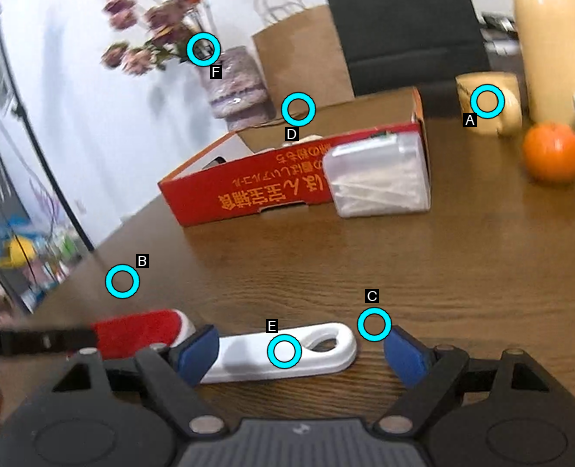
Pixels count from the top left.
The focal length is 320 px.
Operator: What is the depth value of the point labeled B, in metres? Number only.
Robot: 0.35
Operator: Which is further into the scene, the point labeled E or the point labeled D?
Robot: point labeled D
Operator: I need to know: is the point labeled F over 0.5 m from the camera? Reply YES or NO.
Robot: YES
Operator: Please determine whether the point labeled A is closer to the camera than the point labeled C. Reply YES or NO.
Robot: NO
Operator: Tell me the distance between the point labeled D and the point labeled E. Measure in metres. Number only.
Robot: 0.59
